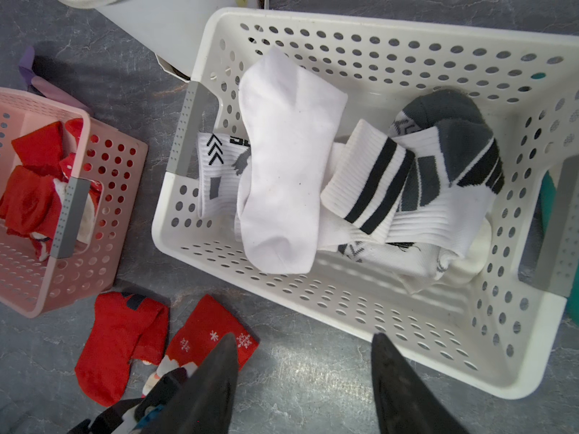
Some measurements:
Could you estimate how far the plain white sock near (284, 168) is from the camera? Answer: About 20.2 centimeters.
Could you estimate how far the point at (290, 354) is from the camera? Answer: About 26.5 centimeters.
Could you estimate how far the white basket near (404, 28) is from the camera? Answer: About 16.5 centimeters.
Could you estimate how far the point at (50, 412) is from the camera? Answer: About 36.4 centimeters.
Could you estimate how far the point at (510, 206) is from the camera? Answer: About 18.6 centimeters.
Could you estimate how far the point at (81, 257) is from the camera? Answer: About 28.9 centimeters.
